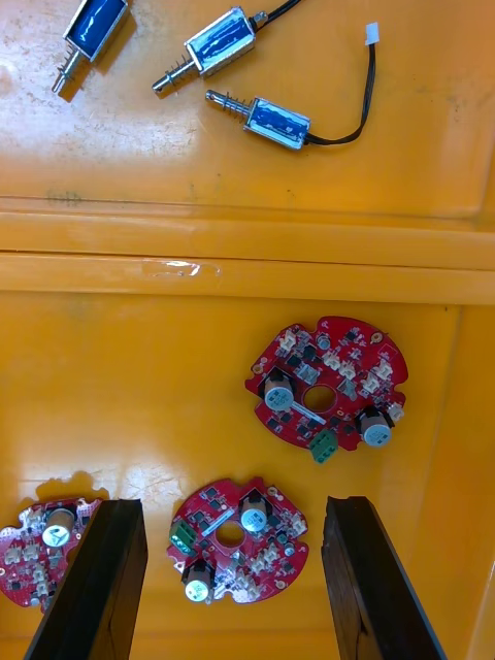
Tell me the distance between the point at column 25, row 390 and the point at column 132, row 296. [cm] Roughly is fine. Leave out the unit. 9
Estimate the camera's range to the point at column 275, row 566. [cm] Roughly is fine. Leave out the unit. 27
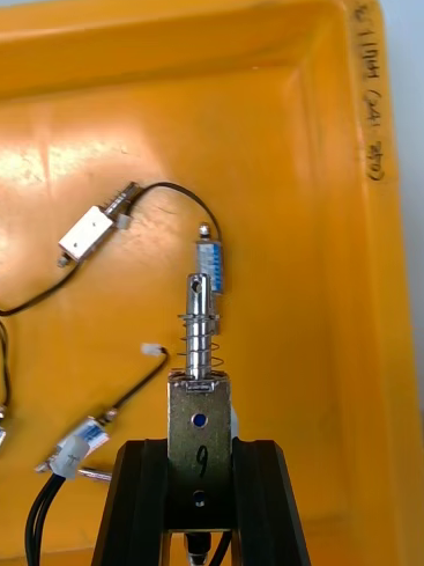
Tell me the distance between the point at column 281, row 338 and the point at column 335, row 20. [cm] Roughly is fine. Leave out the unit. 17
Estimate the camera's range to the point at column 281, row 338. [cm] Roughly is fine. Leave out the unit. 27
